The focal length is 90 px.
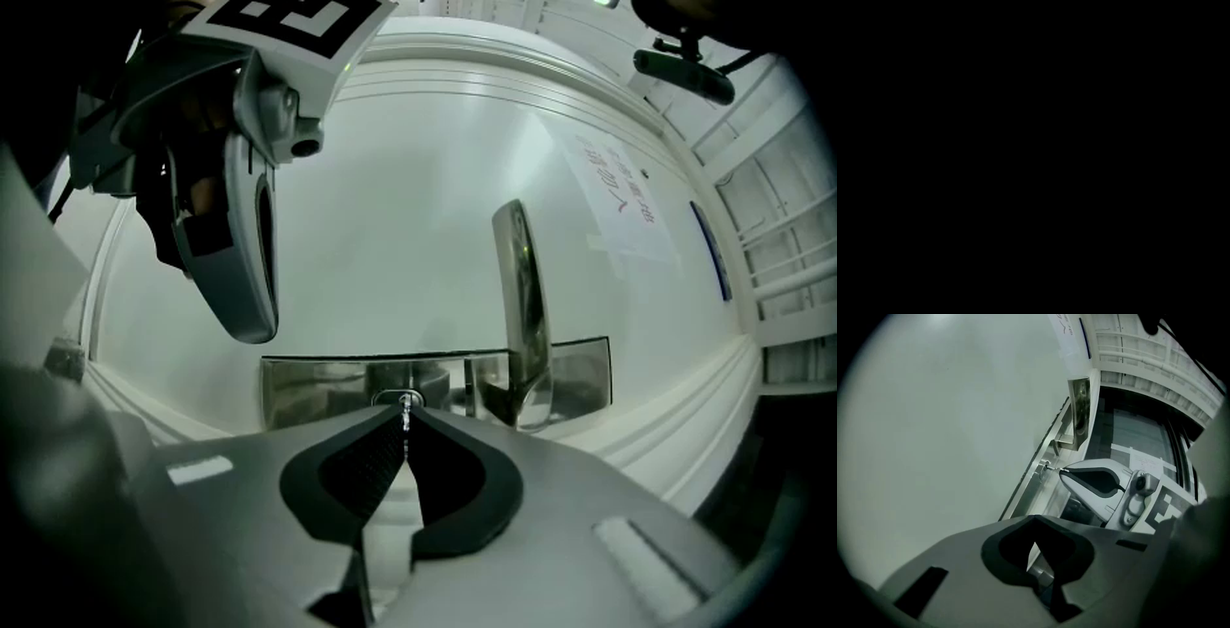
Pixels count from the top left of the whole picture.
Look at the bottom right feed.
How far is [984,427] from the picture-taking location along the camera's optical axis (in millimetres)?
77

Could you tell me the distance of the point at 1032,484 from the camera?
0.16 meters

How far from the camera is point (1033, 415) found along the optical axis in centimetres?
12.6

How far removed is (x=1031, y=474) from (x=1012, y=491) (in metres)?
0.04

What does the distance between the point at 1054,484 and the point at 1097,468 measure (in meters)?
0.11

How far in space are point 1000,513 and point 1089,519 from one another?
0.57 m

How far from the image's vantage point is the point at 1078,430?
0.449ft

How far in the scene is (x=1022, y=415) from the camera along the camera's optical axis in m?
0.11

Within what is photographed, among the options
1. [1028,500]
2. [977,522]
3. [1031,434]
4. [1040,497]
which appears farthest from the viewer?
[1040,497]

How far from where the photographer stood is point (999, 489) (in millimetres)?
118

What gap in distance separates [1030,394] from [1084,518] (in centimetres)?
63.5

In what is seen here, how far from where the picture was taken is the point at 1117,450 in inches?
21.93

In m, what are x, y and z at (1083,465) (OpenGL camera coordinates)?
(0.086, 0.008, -0.143)

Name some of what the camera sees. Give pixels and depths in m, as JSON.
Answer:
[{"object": "key", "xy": [1051, 468], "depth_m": 0.204}]

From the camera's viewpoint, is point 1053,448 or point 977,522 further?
point 1053,448

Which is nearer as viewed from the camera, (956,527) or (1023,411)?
(956,527)

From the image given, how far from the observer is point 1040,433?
155 millimetres

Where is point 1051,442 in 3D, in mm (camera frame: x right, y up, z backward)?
(36, 54, -173)
